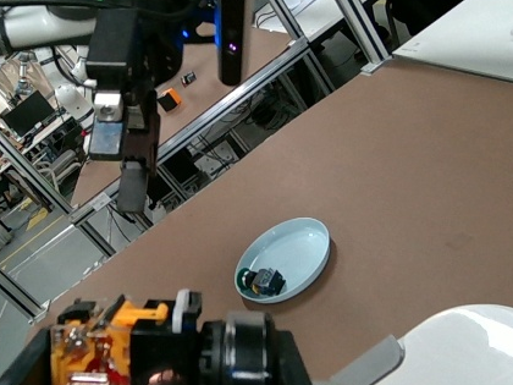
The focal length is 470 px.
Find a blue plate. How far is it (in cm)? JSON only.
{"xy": [294, 246], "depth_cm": 81.4}
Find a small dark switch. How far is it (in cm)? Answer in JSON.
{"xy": [265, 280], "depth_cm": 76.5}
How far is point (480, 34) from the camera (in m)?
1.00
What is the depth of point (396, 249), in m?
0.68
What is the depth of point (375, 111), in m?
1.03
